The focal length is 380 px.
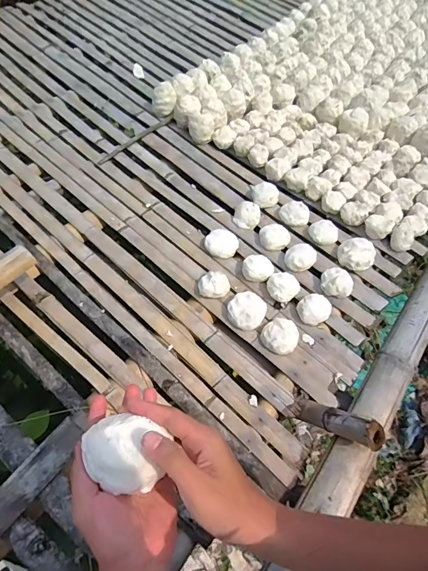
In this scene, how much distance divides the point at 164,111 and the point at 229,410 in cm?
103.4

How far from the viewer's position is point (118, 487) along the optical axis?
1.112 ft

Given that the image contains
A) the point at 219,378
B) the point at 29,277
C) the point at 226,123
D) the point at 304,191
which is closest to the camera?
the point at 219,378

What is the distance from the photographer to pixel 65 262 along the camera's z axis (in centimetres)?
96.5

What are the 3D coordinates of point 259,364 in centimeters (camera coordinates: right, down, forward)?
(10.2, 17.7, 84.1)

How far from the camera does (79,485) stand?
1.122ft

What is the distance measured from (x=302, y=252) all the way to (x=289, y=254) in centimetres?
3.3

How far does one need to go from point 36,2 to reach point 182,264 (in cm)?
165.0

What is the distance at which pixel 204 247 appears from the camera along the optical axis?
39.42 inches

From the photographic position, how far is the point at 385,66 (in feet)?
4.871

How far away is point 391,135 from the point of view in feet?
4.087

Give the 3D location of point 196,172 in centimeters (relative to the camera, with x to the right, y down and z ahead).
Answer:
(-5.5, -35.5, 118.4)

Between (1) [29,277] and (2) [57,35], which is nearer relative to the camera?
(1) [29,277]

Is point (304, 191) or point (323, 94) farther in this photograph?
point (323, 94)

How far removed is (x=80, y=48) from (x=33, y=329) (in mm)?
1286

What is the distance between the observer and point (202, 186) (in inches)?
45.34

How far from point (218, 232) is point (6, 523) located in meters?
0.744

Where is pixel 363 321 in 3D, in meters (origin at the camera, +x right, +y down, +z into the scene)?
(0.362, 0.088, 0.911)

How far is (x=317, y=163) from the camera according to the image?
1157 millimetres

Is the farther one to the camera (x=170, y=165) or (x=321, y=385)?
(x=170, y=165)

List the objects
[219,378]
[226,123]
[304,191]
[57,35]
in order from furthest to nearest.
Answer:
[57,35] > [226,123] > [304,191] > [219,378]

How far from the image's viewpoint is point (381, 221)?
101.6 cm

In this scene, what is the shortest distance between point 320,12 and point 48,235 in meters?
1.615
